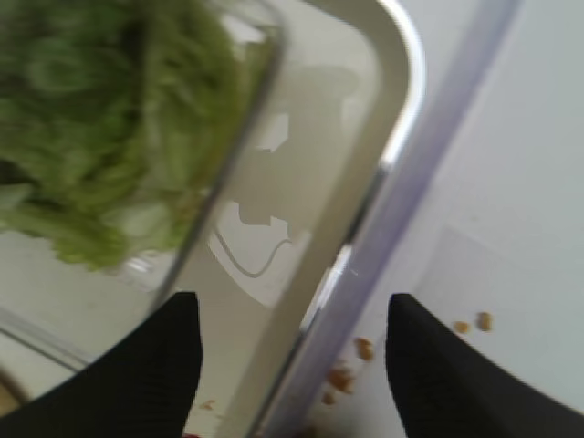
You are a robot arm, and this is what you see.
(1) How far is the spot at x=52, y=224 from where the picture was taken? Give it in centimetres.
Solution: Depth: 16.6 centimetres.
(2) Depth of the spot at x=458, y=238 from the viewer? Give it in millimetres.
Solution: It's 183 millimetres away.
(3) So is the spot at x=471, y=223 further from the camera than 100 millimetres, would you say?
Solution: Yes.
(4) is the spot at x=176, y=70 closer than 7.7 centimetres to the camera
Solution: No.
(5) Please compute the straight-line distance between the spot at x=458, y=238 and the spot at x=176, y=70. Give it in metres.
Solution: Around 0.126 metres.
